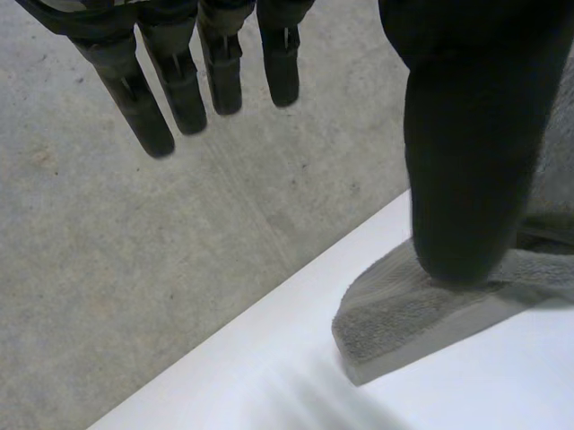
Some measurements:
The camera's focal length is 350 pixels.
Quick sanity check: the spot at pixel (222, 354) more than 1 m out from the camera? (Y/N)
N
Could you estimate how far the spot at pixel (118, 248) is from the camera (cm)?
about 58.9 cm
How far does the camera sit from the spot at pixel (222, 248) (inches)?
about 25.5 in
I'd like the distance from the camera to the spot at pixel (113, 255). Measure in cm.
about 58.6 cm
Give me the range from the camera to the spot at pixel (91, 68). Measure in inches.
about 22.9 in
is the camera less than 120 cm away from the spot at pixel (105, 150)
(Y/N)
Y
